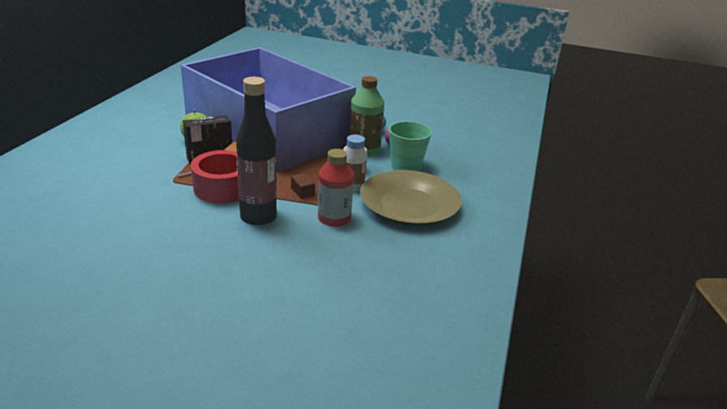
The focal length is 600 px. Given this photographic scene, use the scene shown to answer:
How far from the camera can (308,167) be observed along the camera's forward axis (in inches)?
44.57

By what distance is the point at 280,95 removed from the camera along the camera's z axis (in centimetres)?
133.9

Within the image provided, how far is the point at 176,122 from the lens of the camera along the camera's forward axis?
4.152 feet

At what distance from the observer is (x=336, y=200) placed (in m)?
0.95

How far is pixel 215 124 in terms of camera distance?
3.587 feet

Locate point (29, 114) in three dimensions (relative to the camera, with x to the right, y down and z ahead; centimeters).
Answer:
(-63.3, -17.0, 114.2)

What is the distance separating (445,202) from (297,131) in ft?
0.98

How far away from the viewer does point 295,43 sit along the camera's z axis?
5.836ft

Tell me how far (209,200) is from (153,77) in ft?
2.02

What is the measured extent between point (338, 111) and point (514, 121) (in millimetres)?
456

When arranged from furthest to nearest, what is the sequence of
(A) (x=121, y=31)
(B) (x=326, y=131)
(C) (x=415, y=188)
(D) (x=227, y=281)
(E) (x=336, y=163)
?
(A) (x=121, y=31) → (B) (x=326, y=131) → (C) (x=415, y=188) → (E) (x=336, y=163) → (D) (x=227, y=281)

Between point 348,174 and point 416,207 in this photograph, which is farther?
point 416,207

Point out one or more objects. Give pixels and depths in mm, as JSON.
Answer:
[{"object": "plate", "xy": [410, 196], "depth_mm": 1062}, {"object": "bottle", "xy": [335, 190], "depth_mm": 938}, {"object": "block", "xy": [303, 186], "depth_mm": 1023}]

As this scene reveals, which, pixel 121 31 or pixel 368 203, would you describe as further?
pixel 121 31

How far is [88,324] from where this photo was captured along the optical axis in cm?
75.5

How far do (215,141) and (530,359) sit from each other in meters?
1.35

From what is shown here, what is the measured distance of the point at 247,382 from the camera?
0.69 m

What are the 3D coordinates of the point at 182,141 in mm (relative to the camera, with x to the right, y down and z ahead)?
(-358, -125, 1195)
